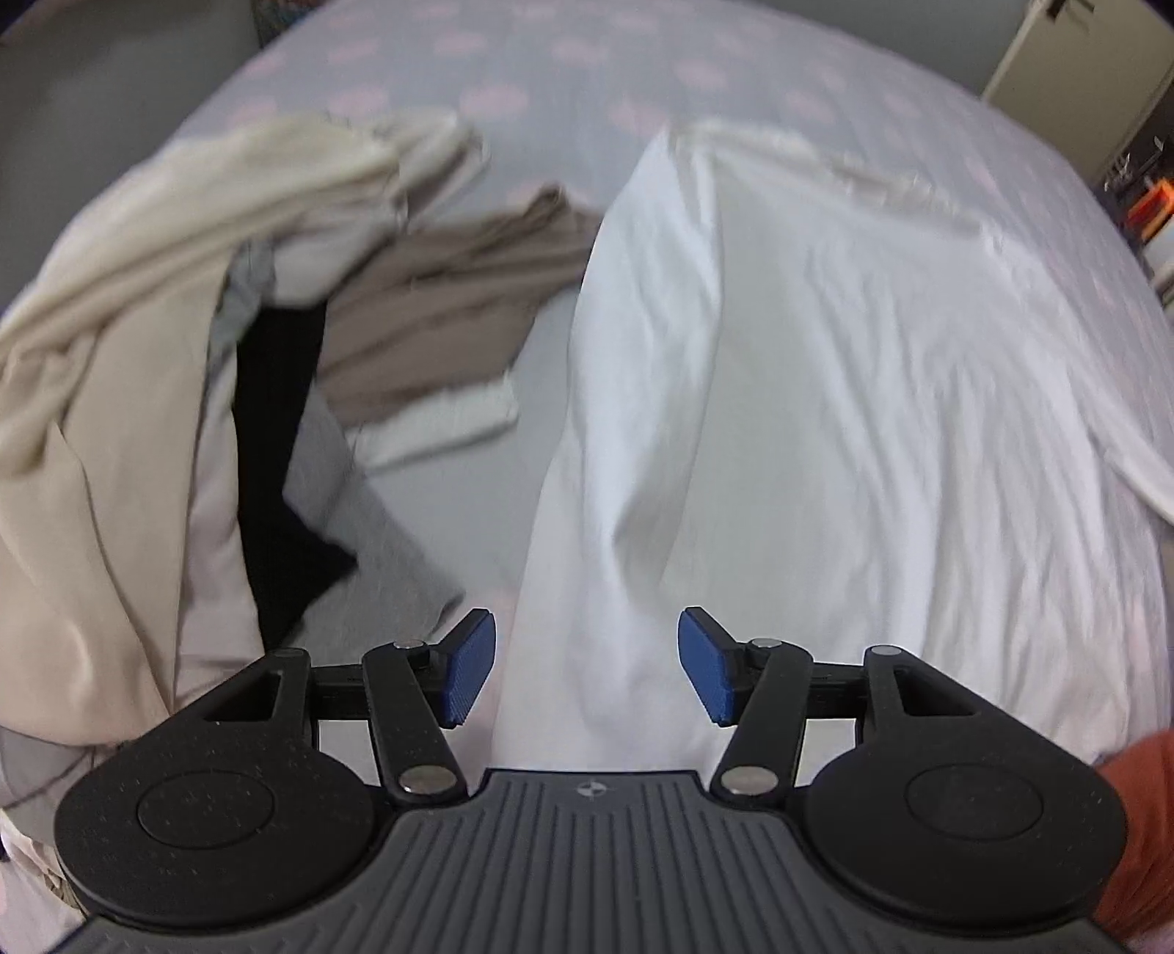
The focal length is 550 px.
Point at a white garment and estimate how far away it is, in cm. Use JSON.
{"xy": [438, 422], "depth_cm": 29.2}
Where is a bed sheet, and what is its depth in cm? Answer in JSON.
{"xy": [569, 87], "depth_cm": 44.4}
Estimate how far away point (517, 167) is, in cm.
38.4
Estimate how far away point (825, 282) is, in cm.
36.4
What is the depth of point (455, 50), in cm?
46.7
